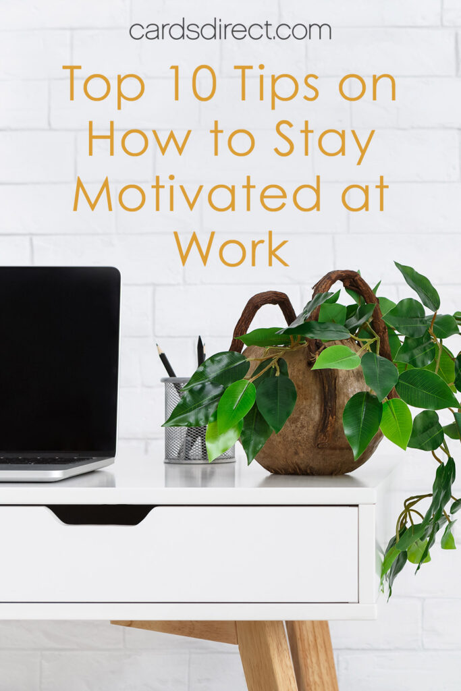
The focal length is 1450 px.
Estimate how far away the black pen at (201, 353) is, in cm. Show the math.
Edge pixels: (199, 335), (199, 366)
True size across the view ≈ 4.2 cm
Size in pixels = 366 - 335 = 31 px
Distance from the camera = focal length · true size / size in pixels = 1450 · 4.2 / 31 = 196.5 cm
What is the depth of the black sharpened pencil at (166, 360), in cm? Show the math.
Edge pixels: (156, 345), (173, 377)
True size across the view ≈ 5.0 cm
Size in pixels = √((173 - 156)² + (377 - 345)²) = 36 px
Distance from the camera = focal length · true size / size in pixels = 1450 · 5.0 / 36 = 201.4 cm
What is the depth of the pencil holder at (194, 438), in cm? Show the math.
Edge pixels: (188, 378), (188, 463)
True size across the view ≈ 11.1 cm
Size in pixels = 463 - 378 = 85 px
Distance from the camera = focal length · true size / size in pixels = 1450 · 11.1 / 85 = 189.4 cm
